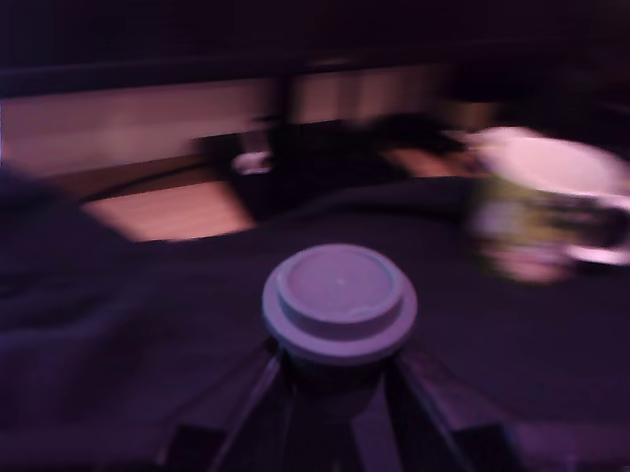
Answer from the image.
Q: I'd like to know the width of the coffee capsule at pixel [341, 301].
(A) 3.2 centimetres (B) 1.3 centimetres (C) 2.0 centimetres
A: A
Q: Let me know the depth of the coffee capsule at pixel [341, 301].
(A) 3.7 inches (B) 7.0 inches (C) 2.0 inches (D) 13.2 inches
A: A
